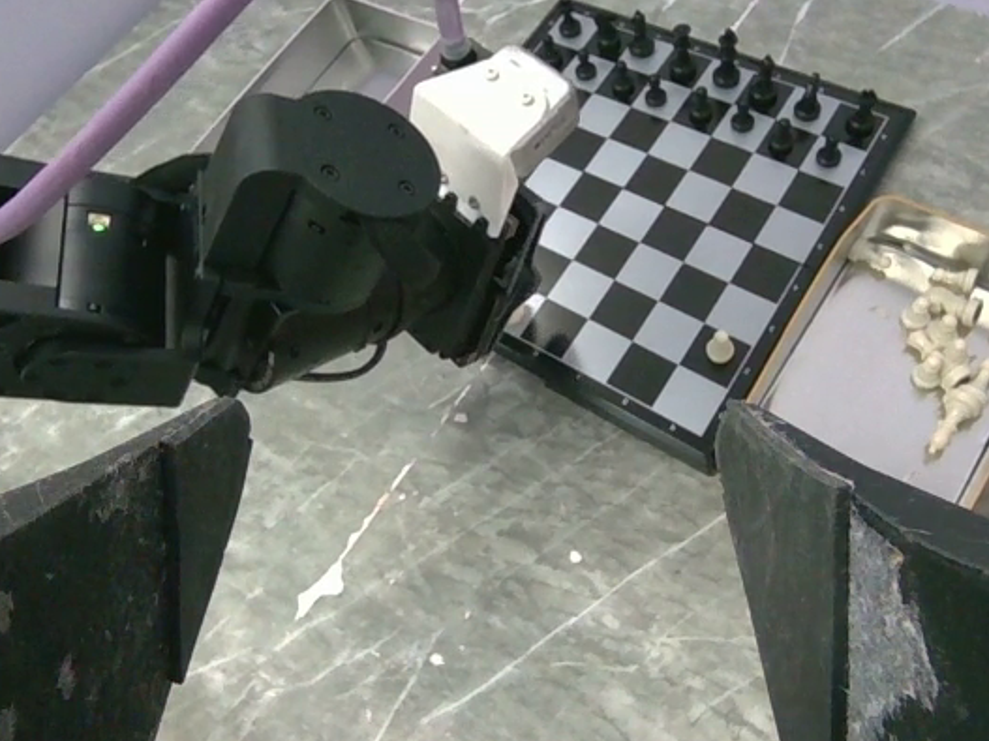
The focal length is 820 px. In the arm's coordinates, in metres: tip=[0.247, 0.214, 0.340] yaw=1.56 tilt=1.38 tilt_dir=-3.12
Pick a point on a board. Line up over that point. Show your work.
Board: at (699, 218)
Going straight down, the gripper lands at: (616, 652)
Offset right in the image ≈ 0.070 m
Offset up in the image ≈ 0.260 m
Image right, in the arm's axes = (cos(yaw), sin(yaw)) = (cos(1.56), sin(1.56)) = (0.011, 1.000)
Image up, in the arm's axes = (-sin(yaw), cos(yaw)) = (-1.000, 0.011)
Move = offset right · image right + offset up · image up = 0.070 · (0.011, 1.000) + 0.260 · (-1.000, 0.011) = (-0.259, 0.073) m
Goal = tip + move = (0.247, 0.214) + (-0.259, 0.073) = (-0.012, 0.287) m
Distance to move = √((-0.259)² + 0.073²) = 0.269 m
Lined up already (within 0.02 m)? 0.269 ≥ 0.02, so no
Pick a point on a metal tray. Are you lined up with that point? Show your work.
Metal tray: at (837, 389)
Going straight down, the gripper lands at: (616, 652)
Offset right in the image ≈ 0.137 m
Offset up in the image ≈ 0.140 m
Image right, in the arm's axes = (cos(yaw), sin(yaw)) = (cos(1.56), sin(1.56)) = (0.011, 1.000)
Image up, in the arm's axes = (-sin(yaw), cos(yaw)) = (-1.000, 0.011)
Move = offset right · image right + offset up · image up = 0.137 · (0.011, 1.000) + 0.140 · (-1.000, 0.011) = (-0.138, 0.139) m
Goal = tip + move = (0.247, 0.214) + (-0.138, 0.139) = (0.109, 0.353) m
Distance to move = √((-0.138)² + 0.139²) = 0.196 m
Lined up (within 0.02 m)? 0.196 ≥ 0.02, so no
